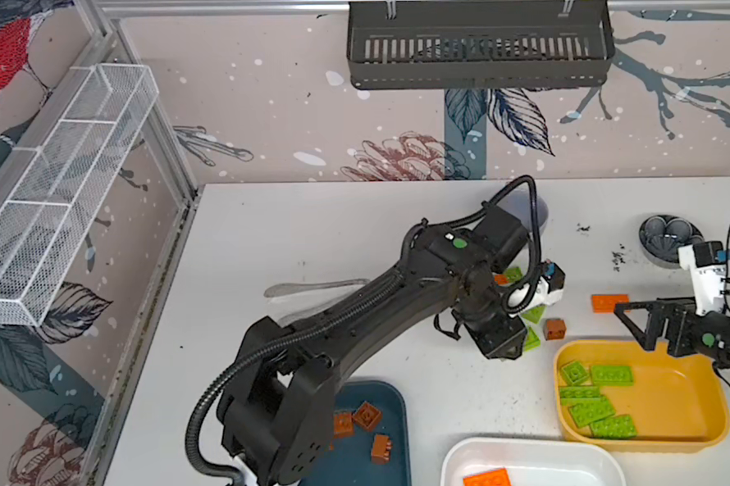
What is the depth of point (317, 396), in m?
0.49
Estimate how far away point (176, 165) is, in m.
1.23
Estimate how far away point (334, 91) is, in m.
1.13
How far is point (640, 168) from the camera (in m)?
1.28
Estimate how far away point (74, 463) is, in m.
0.91
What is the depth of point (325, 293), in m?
1.07
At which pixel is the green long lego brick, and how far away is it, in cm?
(622, 424), 89.8 cm
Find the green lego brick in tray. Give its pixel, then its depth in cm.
(587, 411), 90.8 cm
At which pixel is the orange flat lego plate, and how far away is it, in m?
(494, 481), 0.849 m
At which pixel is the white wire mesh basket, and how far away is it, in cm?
(72, 173), 83.8 cm
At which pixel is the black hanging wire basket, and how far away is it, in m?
(412, 46), 1.104 m
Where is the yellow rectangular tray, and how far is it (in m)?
(675, 402), 0.932 m
